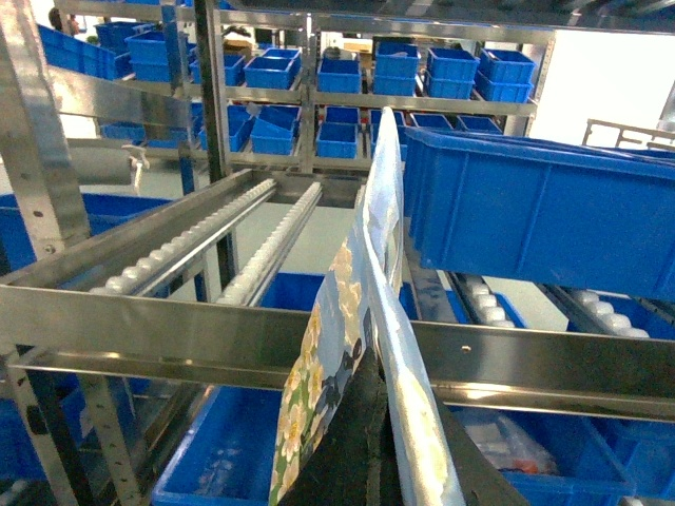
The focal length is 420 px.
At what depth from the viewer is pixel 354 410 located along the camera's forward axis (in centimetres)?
7.1

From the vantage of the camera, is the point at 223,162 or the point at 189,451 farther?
the point at 223,162

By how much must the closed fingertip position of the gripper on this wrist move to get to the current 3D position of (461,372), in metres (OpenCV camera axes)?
(0.116, 0.099, 0.361)

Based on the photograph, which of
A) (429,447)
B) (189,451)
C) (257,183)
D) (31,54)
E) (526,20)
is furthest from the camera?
(257,183)

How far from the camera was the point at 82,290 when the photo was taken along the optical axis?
1.827ft

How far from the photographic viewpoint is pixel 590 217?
539mm

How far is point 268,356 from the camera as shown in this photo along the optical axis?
47.0 cm

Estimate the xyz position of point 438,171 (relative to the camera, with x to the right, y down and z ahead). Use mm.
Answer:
(114, -114, 531)

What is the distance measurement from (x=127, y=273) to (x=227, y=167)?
0.613 metres

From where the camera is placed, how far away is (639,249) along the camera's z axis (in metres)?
0.553

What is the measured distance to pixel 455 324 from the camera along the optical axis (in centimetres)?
44.1

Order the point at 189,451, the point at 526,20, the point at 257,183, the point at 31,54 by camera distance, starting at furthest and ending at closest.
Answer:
the point at 257,183 → the point at 526,20 → the point at 189,451 → the point at 31,54

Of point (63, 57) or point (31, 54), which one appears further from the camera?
point (63, 57)

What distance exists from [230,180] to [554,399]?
0.921 meters

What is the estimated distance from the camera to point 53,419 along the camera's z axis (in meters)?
0.607

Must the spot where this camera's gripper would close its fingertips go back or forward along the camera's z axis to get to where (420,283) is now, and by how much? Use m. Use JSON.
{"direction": "forward", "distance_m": 0.476}

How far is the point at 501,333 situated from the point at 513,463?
689mm

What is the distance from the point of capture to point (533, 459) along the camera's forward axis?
3.231ft

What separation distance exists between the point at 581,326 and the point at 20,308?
69.5 cm

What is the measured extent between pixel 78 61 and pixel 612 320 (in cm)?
115.2

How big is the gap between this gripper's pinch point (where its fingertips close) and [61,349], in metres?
0.519

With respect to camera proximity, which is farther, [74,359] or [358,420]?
[74,359]

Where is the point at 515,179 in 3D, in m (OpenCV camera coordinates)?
(0.209, -0.102, 0.524)

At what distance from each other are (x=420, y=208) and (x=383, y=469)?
560mm

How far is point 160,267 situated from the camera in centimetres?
62.7

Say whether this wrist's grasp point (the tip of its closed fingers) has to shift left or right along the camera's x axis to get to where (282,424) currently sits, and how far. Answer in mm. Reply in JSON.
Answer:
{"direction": "left", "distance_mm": 35}

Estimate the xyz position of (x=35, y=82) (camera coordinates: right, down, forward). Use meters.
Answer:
(-0.359, -0.206, 0.481)
